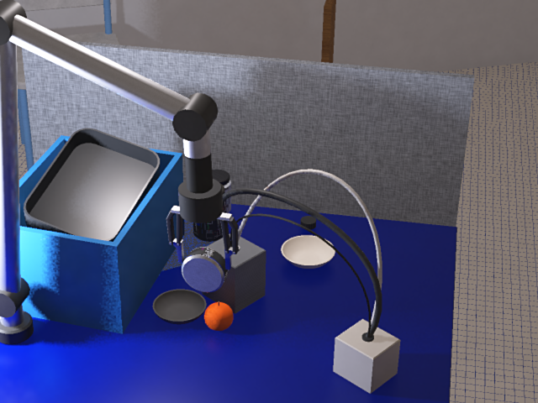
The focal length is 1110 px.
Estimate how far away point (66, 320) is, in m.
2.344
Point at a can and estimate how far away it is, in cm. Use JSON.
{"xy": [204, 269], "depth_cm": 207.8}
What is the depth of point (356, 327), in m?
2.212
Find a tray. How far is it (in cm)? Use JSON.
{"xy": [92, 186], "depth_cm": 244.4}
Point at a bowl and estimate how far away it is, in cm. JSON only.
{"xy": [307, 252], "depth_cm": 258.7}
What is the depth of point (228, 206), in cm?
271.6
